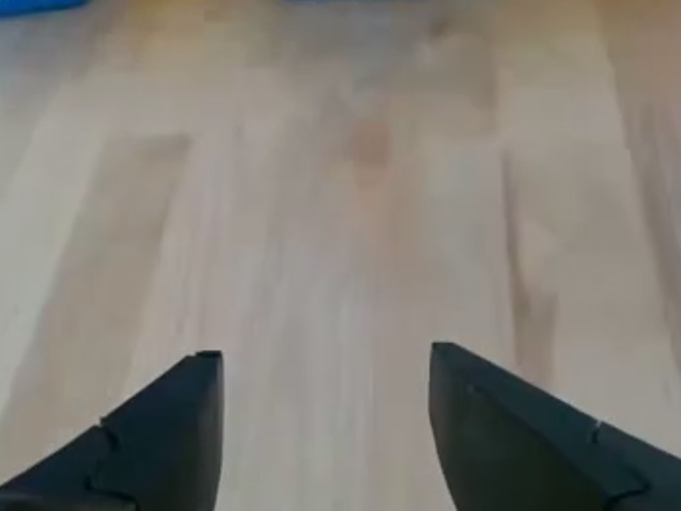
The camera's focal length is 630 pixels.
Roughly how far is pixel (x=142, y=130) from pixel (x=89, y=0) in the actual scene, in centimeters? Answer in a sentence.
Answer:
It's about 13.8 cm.
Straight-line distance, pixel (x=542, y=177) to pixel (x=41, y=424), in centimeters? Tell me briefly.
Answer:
Approximately 21.2 cm.
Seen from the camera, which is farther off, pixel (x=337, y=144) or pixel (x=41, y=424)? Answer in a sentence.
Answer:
Pixel (x=337, y=144) is further.
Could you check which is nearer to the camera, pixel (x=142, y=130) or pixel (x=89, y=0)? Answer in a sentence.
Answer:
The closer one is pixel (x=142, y=130).
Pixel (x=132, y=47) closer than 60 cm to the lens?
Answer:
yes
